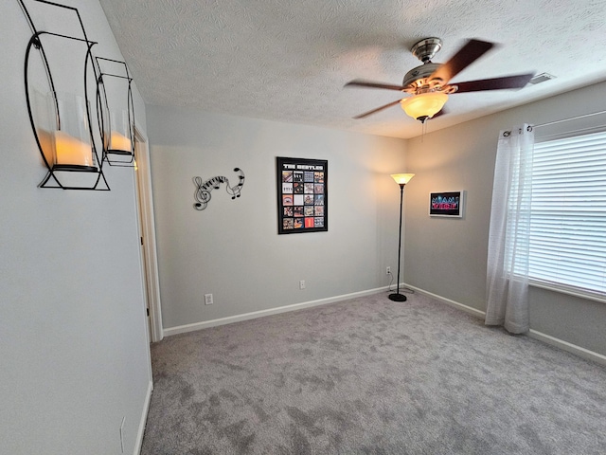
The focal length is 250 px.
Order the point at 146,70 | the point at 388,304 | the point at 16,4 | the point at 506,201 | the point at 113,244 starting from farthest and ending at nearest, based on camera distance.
the point at 388,304 > the point at 506,201 > the point at 146,70 > the point at 113,244 > the point at 16,4

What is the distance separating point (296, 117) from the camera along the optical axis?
2.89m

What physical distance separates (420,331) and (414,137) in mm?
2767

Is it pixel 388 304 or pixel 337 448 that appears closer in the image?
pixel 337 448

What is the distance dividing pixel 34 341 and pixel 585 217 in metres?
3.57

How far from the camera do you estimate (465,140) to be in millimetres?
3119

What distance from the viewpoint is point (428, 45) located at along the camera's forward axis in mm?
1536

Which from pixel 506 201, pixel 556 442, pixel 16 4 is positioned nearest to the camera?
pixel 16 4

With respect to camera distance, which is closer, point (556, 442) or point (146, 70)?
point (556, 442)

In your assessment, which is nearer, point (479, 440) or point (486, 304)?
point (479, 440)

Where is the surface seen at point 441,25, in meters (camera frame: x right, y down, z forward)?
(0.78, -1.13, 1.40)

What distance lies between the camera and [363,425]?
1593mm

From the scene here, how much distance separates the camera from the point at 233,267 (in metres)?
2.96

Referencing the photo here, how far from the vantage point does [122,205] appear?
1.44 meters

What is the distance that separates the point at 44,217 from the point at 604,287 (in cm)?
363

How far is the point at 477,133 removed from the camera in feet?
9.80

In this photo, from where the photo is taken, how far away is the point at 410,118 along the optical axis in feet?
9.72

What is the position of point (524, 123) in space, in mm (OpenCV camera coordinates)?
(2249, -1055, 2545)

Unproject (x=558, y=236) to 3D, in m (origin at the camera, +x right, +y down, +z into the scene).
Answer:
(2.46, 0.09, 2.41)

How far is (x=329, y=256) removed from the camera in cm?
352

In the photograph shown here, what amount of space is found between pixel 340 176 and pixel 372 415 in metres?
2.67

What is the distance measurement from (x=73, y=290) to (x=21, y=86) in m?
0.59

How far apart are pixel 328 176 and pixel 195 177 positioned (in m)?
1.65
